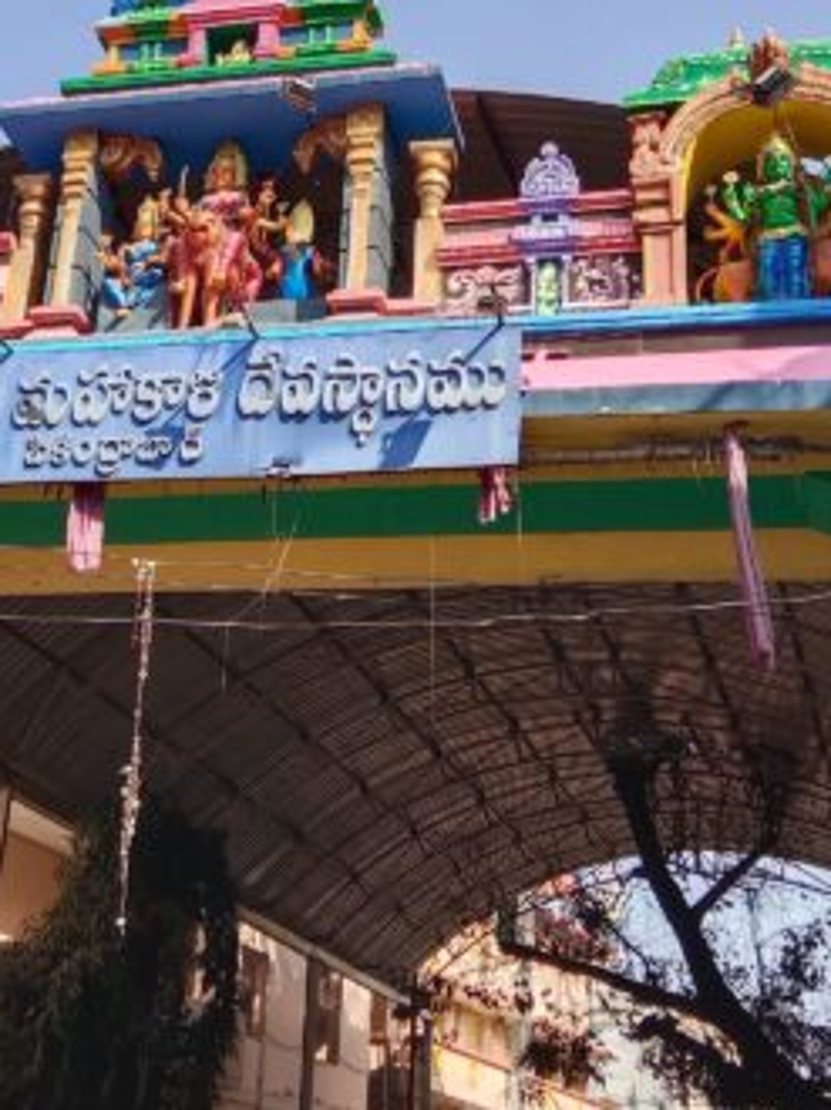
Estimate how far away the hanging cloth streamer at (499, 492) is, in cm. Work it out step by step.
Endpoints: (498, 466), (496, 524)
Real span ~ 24.8 cm
Apparent span = sqrt((498 - 496)**2 + (524 - 466)**2) = 58 px
Focal length ~ 1690 px
Depth = focal length * real span / apparent span = 1690 * 24.8 / 58 = 722.6 cm
